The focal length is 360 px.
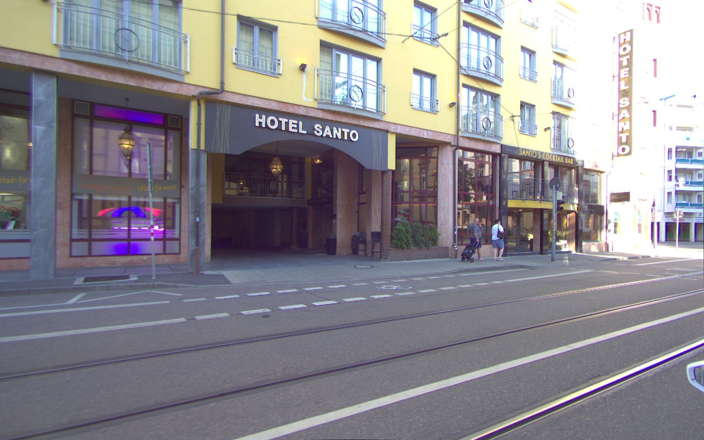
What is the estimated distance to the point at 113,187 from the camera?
11.9 m

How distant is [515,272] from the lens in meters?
12.8

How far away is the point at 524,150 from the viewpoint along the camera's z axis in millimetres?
18435

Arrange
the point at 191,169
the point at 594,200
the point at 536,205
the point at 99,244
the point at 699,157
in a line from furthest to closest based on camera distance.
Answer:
the point at 699,157 > the point at 594,200 > the point at 536,205 > the point at 99,244 > the point at 191,169

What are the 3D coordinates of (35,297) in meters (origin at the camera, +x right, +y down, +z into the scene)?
(-7.28, 1.63, 8.23)

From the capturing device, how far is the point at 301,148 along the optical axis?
1738cm

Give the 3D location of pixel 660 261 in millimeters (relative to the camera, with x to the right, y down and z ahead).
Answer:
(14165, 1752, 16748)

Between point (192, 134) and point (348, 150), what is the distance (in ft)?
17.3

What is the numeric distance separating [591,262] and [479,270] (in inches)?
279

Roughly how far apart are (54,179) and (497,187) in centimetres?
1758

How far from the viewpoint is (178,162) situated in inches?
510

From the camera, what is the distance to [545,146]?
1976cm

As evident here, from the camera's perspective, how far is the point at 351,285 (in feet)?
33.3

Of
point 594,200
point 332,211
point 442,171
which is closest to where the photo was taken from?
point 442,171

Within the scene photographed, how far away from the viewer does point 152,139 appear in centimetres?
1261

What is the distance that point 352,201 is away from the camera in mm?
17738

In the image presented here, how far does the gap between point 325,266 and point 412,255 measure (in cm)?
392

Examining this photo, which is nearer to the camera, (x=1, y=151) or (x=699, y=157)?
(x=1, y=151)

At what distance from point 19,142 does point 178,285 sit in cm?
1324

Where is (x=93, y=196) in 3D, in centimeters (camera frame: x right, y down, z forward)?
(-840, -80, 1160)

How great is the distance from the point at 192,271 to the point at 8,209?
1113cm

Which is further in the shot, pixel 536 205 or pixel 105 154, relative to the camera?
pixel 536 205
